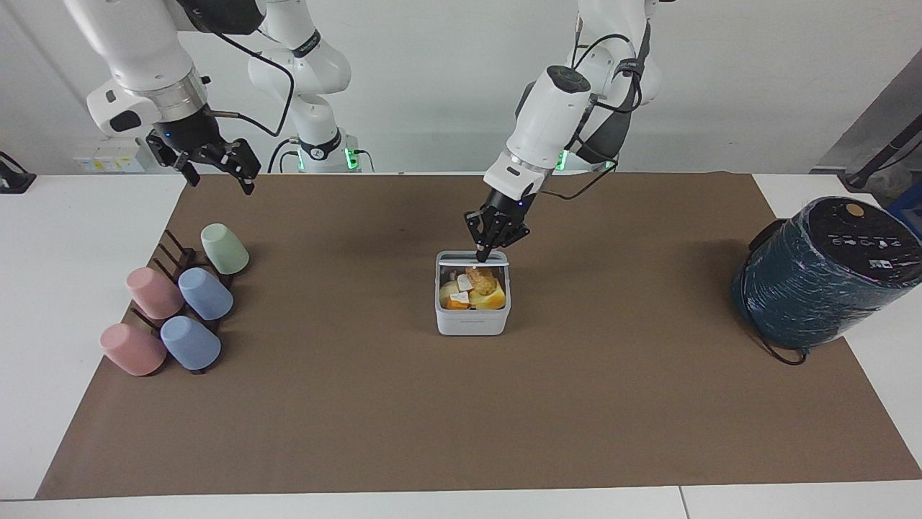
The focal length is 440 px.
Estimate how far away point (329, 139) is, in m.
1.26
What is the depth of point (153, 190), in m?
1.18
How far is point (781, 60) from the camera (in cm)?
168.4
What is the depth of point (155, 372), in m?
0.88
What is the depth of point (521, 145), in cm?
66.8
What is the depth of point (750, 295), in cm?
95.5
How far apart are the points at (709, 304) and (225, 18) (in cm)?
105.8
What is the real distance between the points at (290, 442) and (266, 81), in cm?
84.0
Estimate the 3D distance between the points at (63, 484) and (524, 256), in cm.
98.8
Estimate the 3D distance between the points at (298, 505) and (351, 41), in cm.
143.6
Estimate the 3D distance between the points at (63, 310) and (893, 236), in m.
1.68
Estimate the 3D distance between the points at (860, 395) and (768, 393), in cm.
19.3
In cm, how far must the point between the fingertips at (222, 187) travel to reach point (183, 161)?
7.5
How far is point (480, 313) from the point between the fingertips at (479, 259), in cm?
10.8
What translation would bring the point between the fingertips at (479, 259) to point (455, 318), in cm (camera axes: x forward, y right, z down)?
3.7, -4.5, 11.7
